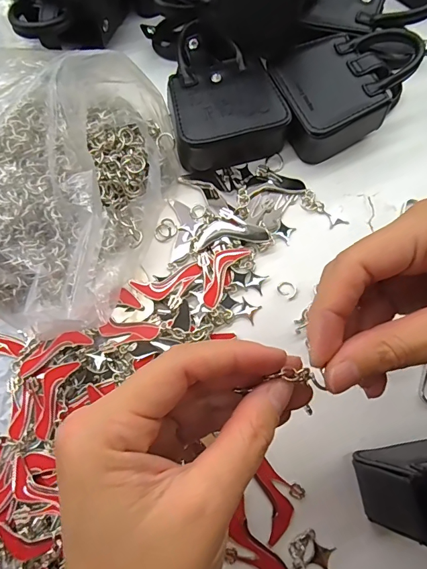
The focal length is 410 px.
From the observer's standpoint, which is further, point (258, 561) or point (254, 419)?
point (258, 561)

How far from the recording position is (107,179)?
0.269 meters

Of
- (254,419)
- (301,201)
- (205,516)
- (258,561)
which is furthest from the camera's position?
(301,201)

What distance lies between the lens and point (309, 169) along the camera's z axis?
295 mm

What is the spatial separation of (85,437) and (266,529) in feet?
0.469

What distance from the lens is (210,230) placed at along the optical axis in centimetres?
27.3

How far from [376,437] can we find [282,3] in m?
0.267

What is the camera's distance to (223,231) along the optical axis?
0.273 metres

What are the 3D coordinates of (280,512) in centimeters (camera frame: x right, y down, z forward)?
(3.8, 12.7, 22.9)

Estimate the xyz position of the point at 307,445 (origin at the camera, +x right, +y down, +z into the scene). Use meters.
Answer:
(0.054, 0.094, 0.238)

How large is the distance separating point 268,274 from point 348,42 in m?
0.172

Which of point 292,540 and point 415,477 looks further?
point 292,540

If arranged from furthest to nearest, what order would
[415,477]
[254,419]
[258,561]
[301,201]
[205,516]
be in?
[301,201], [258,561], [415,477], [254,419], [205,516]

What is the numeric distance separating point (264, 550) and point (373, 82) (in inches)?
11.63

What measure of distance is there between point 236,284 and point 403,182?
14.4 cm

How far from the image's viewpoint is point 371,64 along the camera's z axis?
0.279 meters

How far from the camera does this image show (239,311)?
0.264 metres

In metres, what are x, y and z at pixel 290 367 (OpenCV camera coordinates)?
(0.032, 0.035, 0.171)

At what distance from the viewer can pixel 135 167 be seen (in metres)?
0.270

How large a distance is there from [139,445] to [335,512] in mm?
148

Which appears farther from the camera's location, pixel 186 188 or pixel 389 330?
pixel 186 188

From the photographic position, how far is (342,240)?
0.280 metres

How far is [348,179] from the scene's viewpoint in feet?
0.970
